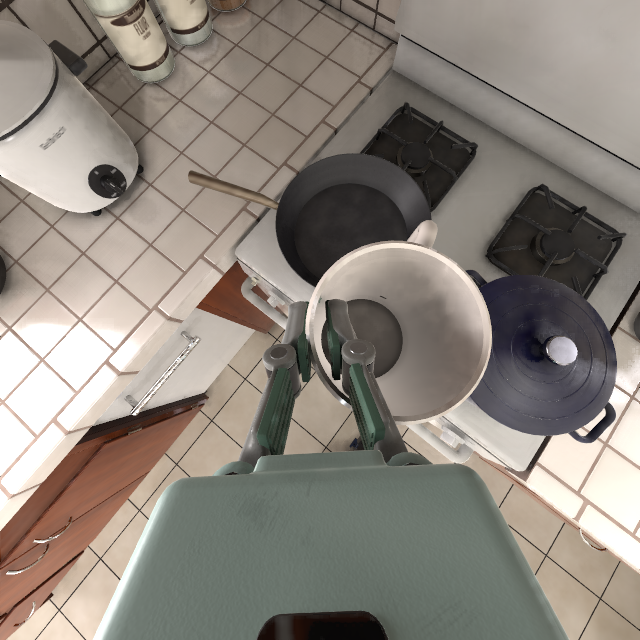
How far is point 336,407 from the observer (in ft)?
4.379

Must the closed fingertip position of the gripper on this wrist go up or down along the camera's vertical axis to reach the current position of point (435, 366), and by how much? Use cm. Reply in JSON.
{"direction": "down", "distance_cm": 2.4}

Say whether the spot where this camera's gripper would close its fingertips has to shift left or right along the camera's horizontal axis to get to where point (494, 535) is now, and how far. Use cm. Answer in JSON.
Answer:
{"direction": "right", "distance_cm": 3.1}

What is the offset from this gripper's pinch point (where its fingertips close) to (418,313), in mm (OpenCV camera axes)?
(78, -11, 42)

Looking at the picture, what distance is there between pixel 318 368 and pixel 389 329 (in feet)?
0.442

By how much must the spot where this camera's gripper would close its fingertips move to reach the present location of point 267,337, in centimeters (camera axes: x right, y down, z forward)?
(-32.3, 10.2, 127.1)

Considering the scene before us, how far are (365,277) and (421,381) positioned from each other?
80 mm

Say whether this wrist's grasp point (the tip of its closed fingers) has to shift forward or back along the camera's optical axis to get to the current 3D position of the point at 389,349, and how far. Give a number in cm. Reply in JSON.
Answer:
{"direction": "forward", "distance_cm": 8.7}

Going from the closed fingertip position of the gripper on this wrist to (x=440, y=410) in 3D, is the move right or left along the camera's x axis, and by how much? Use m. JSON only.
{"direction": "right", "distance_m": 0.057}

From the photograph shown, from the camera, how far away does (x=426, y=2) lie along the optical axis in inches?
17.57

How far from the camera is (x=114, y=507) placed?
1.085m

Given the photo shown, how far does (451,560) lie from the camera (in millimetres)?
38

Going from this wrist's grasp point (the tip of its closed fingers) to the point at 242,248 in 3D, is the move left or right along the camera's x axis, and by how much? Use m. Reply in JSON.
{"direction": "left", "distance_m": 0.177}

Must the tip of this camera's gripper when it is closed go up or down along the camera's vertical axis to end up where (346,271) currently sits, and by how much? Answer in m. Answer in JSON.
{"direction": "up", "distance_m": 0.034}

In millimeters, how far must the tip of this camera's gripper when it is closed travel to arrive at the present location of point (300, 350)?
32

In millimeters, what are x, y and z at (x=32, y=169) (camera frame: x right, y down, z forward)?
(-521, -273, 414)

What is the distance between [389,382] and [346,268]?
0.107 metres

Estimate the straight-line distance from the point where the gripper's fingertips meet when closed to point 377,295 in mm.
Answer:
95

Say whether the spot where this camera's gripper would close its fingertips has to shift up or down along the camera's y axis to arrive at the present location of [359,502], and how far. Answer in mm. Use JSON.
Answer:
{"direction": "down", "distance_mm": 30}

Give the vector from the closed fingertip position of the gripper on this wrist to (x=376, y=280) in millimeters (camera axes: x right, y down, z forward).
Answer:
(43, -36, 36)
